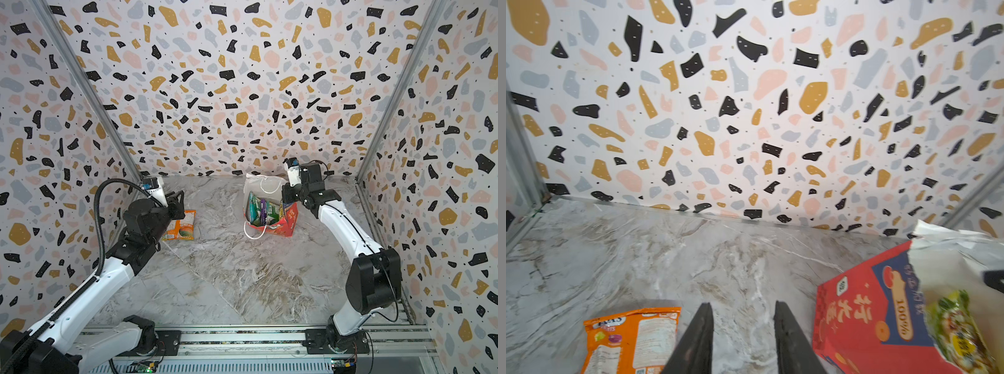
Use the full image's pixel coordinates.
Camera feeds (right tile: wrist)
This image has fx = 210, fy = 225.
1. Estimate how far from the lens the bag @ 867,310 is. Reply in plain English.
Roughly 28.8 centimeters from the viewpoint.
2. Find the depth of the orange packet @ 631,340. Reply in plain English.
Somewhere near 28.1 centimeters.
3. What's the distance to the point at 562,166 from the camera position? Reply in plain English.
45.4 centimeters from the camera.
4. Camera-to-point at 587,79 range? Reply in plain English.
The depth is 37.7 centimeters.
